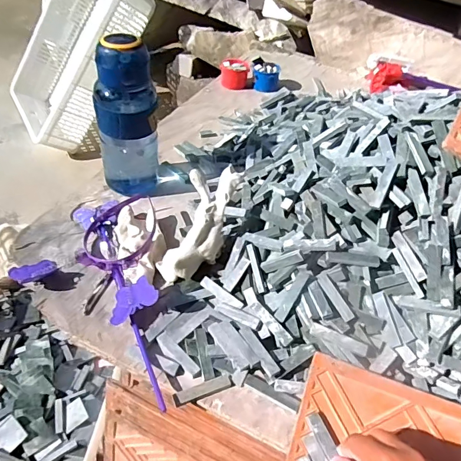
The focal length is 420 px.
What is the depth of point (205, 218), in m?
0.492
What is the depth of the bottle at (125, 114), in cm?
58.3
